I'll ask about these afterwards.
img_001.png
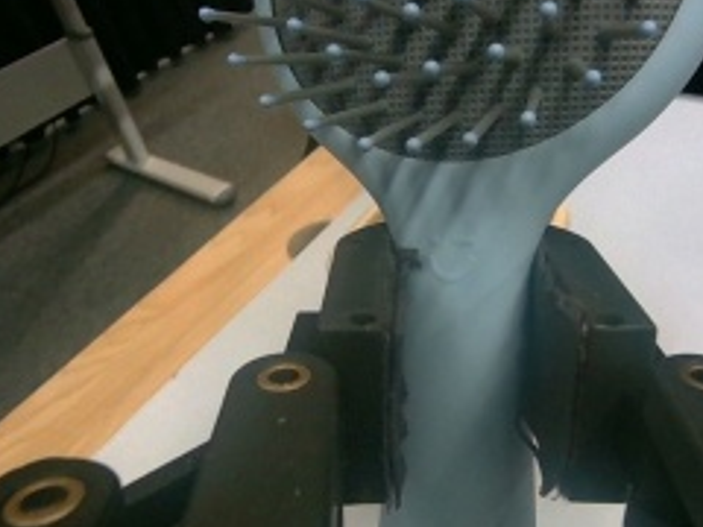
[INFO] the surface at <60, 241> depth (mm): 1708
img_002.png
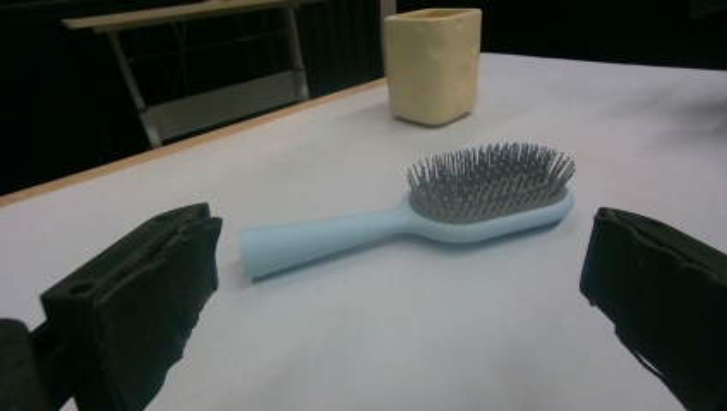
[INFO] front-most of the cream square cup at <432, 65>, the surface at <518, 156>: surface at <518, 156>
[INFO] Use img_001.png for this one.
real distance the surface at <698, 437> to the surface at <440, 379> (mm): 37
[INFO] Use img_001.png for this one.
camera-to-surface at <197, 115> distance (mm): 2090
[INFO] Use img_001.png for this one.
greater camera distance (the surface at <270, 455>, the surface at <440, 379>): surface at <440, 379>
